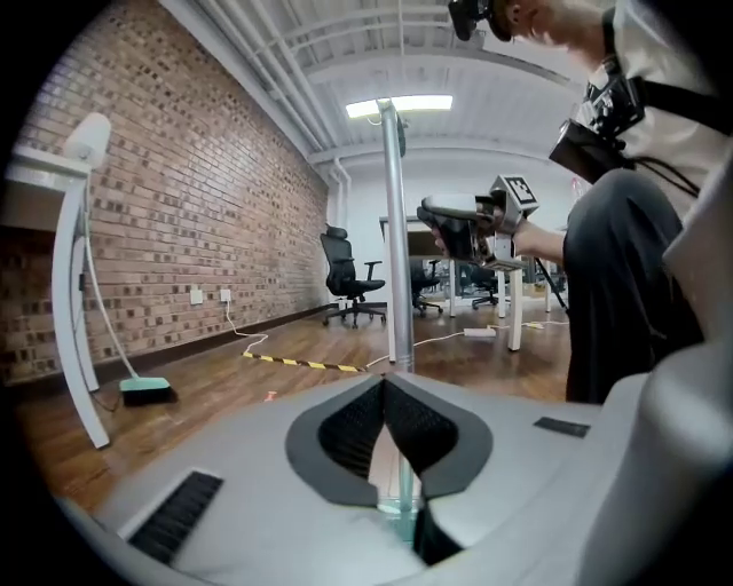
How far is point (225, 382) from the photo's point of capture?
0.587m

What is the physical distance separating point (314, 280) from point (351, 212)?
136.9 cm

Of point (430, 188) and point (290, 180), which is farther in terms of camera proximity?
point (430, 188)

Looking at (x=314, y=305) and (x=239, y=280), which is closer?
(x=239, y=280)

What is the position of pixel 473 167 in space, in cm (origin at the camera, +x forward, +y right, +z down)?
(254.5, 185.0, -227.2)

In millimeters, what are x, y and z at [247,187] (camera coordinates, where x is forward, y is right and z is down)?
(1244, -1170, -949)

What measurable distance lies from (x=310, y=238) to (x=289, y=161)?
1.122 meters

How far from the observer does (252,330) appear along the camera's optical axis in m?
1.367

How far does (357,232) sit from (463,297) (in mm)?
2200

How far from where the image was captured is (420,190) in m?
2.725

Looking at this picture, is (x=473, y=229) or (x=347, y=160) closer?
(x=473, y=229)

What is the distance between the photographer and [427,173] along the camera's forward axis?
268.0 centimetres

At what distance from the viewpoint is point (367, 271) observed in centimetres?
292.3

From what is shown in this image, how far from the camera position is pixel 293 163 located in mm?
1883

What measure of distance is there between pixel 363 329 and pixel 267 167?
199.1 cm

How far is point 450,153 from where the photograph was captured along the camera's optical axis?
2044 millimetres

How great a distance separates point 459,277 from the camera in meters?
3.137
